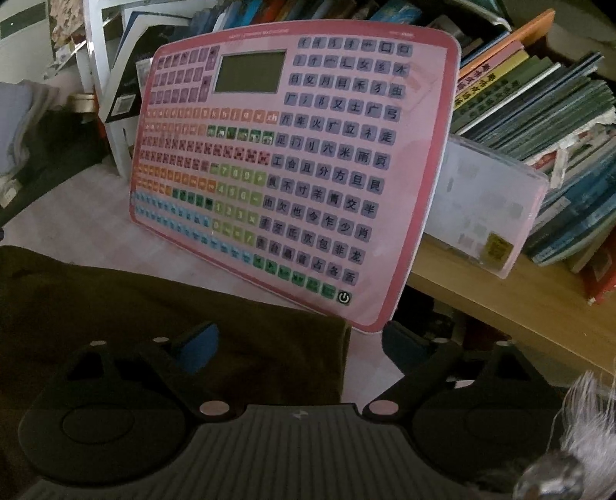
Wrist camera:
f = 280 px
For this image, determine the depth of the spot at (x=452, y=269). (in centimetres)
Approx. 18.6 cm.

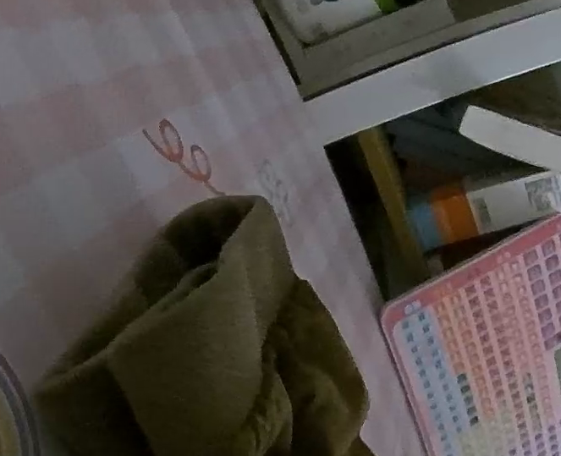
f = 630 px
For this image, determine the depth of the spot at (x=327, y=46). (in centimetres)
Approx. 57.4 cm.

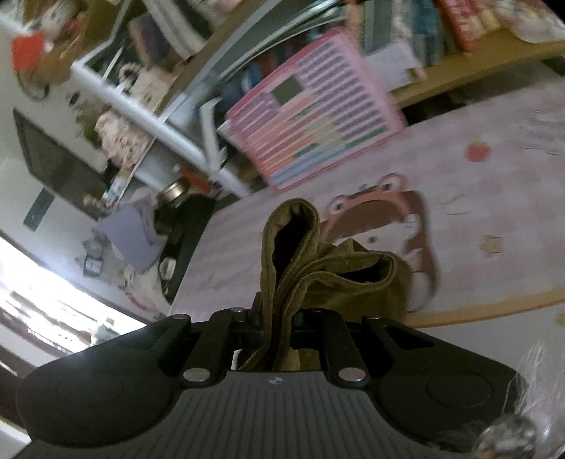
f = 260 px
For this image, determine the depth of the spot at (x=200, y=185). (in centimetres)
Approx. 79.0 cm.

